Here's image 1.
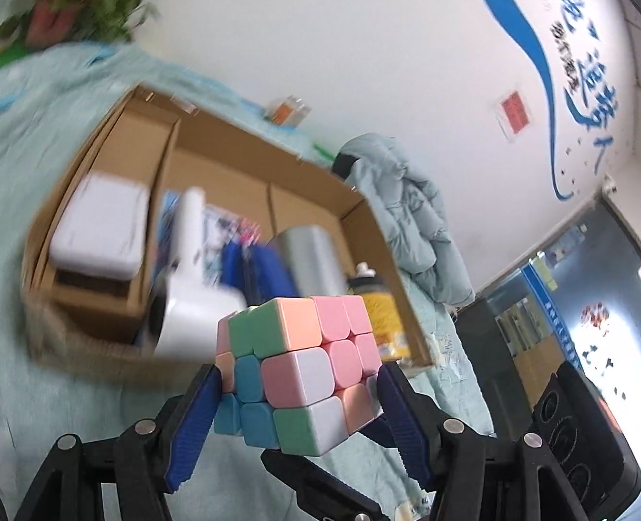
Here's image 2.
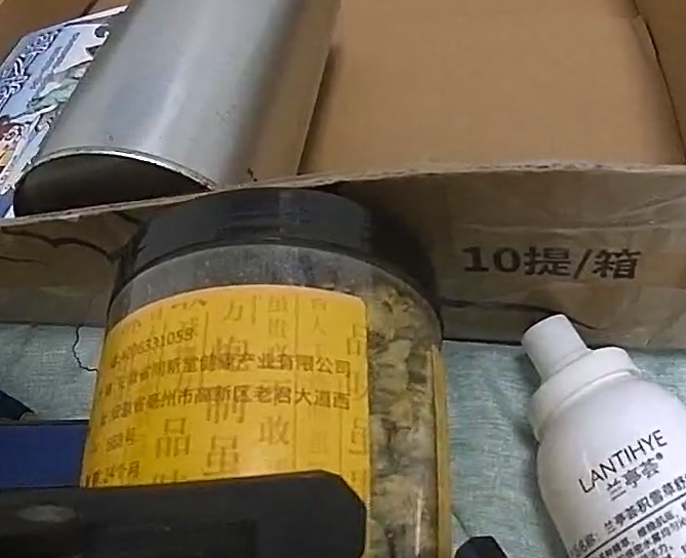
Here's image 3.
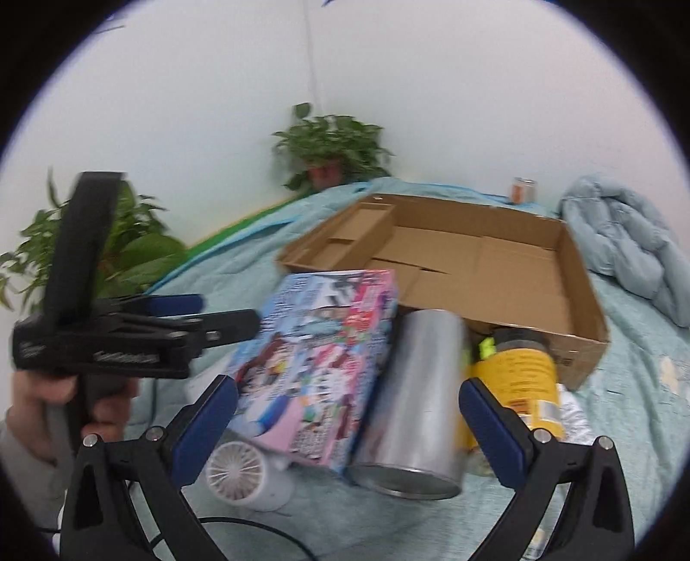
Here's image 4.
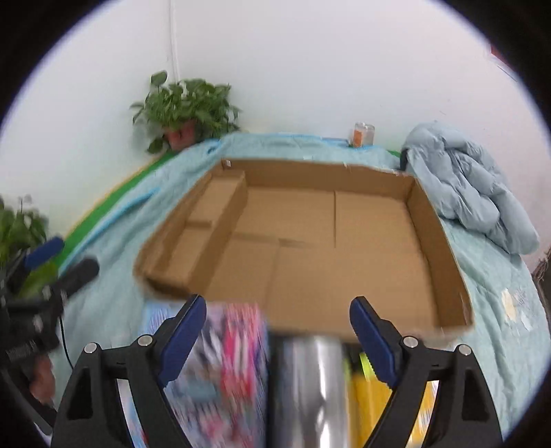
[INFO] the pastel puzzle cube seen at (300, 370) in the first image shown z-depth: 92 millimeters
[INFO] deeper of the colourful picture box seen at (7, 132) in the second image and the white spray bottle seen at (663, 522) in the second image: The colourful picture box
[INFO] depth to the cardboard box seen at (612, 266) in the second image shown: 132 millimeters
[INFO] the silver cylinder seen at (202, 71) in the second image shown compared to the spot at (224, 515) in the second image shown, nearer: The spot at (224, 515) in the second image shown
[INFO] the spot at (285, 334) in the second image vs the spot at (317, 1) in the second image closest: The spot at (285, 334) in the second image
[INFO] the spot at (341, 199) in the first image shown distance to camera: 540 millimeters
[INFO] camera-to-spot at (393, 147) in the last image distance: 743 millimeters
